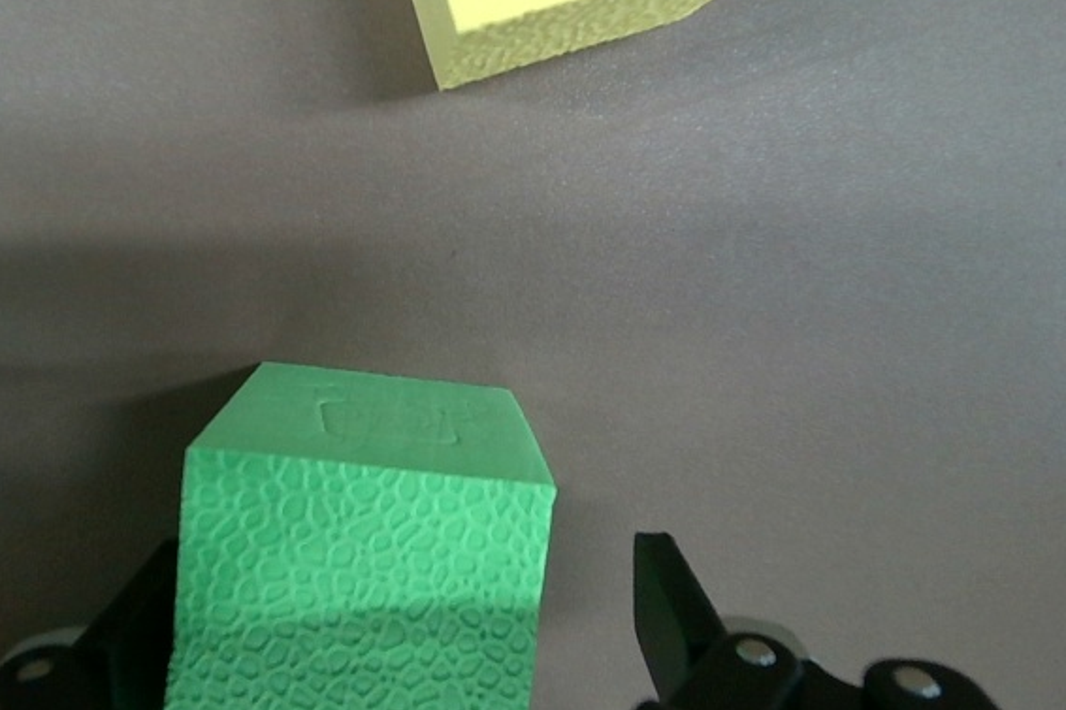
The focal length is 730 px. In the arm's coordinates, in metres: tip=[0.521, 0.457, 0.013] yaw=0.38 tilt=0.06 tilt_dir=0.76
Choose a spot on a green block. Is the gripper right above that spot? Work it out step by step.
Green block: pixel (362, 571)
Going straight down, the gripper lands at: (419, 548)
Gap right in the picture ~ -0.008 m
Gap up in the picture ~ 0.019 m (as if seen from straight overhead; perspective puts the point's pixel below the landing spot)
Picture right, in the arm's axes = (cos(yaw), sin(yaw)) = (cos(0.38), sin(0.38)) = (0.929, 0.371)
Picture up, in the arm's axes = (-sin(yaw), cos(yaw)) = (-0.371, 0.929)
Move = gap right * picture right + gap up * picture up = -0.008 * (0.929, 0.371) + 0.019 * (-0.371, 0.929) = (-0.014, 0.015) m
New position = tip + move = (0.521, 0.457) + (-0.014, 0.015) = (0.507, 0.472) m
Distance to move = sqrt((-0.014)**2 + 0.015**2) = 0.021 m
Lined up (within 0.02 m)? 0.021 >= 0.02, so no
